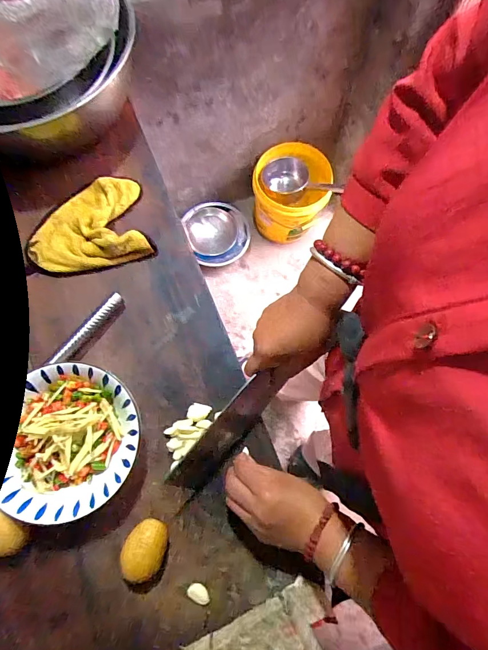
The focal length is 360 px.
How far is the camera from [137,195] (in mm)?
562

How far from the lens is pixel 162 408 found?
491 millimetres

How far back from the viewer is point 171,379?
0.50 metres

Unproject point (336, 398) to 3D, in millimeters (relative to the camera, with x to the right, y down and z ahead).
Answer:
(92, 73, 354)

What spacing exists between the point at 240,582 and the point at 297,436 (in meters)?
0.80

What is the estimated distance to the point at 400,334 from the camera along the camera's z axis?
18.5 centimetres

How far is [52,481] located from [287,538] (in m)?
0.28

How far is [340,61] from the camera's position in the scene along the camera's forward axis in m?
1.03

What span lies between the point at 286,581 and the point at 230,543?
79 millimetres

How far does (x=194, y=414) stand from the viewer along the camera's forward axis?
0.48m

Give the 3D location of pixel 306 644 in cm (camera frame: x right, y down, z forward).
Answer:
(6.9, 35.4, 39.7)

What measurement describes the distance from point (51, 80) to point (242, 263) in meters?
0.90

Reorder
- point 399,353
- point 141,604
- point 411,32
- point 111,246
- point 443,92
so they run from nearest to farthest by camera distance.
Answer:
point 399,353 < point 443,92 < point 141,604 < point 111,246 < point 411,32

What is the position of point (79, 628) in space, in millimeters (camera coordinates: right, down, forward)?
(-192, 353, 418)

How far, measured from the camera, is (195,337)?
520mm

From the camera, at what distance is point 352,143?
1.29 metres

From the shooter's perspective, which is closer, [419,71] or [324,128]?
[419,71]

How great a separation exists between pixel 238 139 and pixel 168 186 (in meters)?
0.28

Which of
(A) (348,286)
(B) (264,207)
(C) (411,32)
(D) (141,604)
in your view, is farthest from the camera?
(B) (264,207)

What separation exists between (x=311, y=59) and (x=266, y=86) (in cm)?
14.0

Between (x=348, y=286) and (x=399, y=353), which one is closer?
(x=399, y=353)

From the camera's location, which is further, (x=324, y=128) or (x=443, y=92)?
(x=324, y=128)

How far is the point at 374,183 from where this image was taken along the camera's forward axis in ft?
1.05
